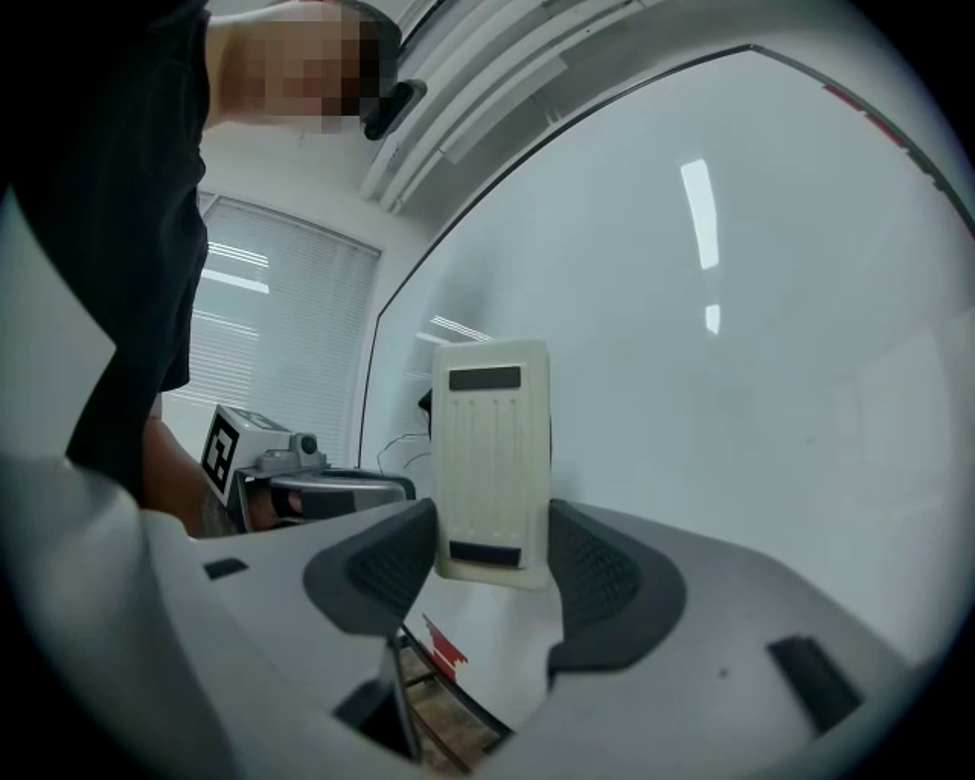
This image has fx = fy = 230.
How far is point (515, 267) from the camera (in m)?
0.282
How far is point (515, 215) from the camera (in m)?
0.306
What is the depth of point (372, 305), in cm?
127.1
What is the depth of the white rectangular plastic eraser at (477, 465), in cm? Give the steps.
Actual size ≈ 4.8 cm
Opposite edges: (433, 466), (549, 464)
Size in the image = √((549 − 433)² + (466 − 464)²) = 116 px
Distance from the camera = focal length × actual size ÷ size in the image = 230 × 4.8 ÷ 116 = 9.5 cm
